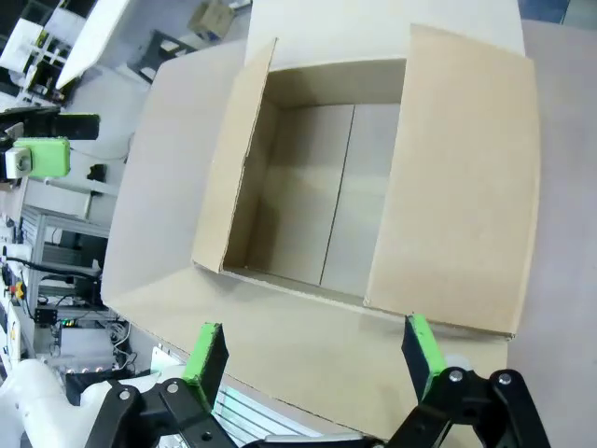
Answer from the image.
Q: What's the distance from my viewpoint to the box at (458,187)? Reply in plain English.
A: Roughly 22.6 cm from the viewpoint.
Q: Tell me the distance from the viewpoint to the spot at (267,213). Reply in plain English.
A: Looks like 47.1 cm.
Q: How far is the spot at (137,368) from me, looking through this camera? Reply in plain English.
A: The depth is 202.3 cm.
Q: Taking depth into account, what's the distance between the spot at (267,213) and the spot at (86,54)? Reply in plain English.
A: They're about 136.2 cm apart.
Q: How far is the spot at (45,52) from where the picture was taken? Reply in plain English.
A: About 312.9 cm.
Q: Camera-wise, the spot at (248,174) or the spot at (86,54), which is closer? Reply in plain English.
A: It's the spot at (248,174).
